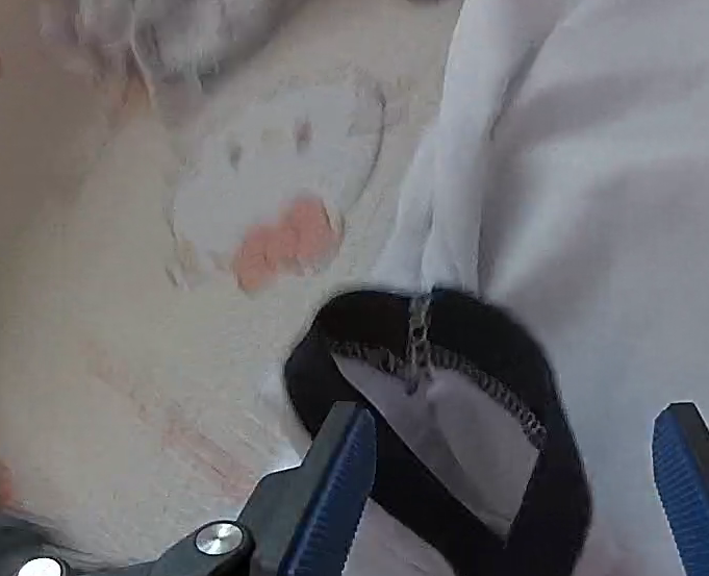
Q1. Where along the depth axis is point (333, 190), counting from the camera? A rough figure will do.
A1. approximately 259 millimeters

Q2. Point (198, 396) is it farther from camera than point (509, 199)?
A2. yes

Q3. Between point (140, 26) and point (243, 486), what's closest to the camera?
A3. point (243, 486)

